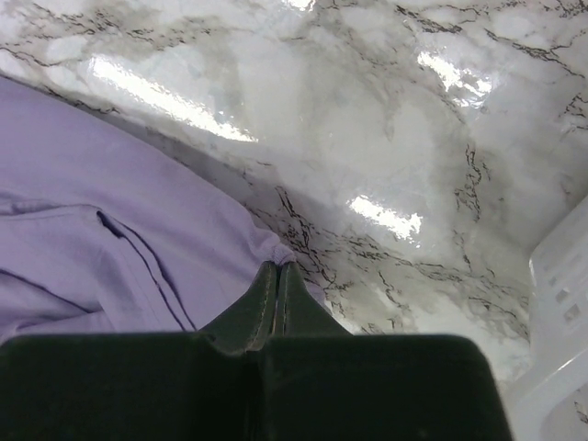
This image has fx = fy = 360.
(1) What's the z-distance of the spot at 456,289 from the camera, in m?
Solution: 0.216 metres.
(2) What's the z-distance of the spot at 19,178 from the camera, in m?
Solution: 0.242 metres.
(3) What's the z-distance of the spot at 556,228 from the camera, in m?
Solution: 0.184 metres.
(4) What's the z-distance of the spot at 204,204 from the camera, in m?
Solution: 0.216 metres.
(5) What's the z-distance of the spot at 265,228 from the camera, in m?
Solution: 0.226 metres.
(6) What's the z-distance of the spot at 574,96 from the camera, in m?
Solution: 0.161 metres.
